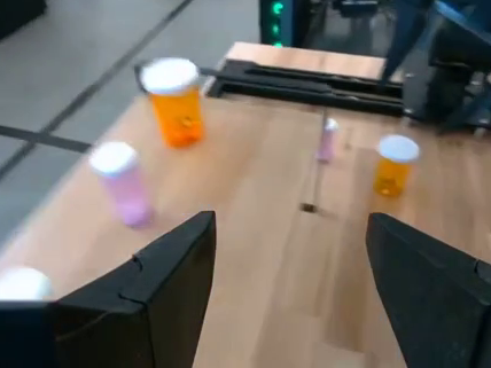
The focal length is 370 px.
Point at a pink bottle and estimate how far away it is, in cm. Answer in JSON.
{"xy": [122, 181], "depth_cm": 24.2}
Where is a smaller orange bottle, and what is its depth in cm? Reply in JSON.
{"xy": [395, 163], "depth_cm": 44.1}
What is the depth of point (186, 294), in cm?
7.6
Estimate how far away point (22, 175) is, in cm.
166.1
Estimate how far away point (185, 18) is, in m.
2.889
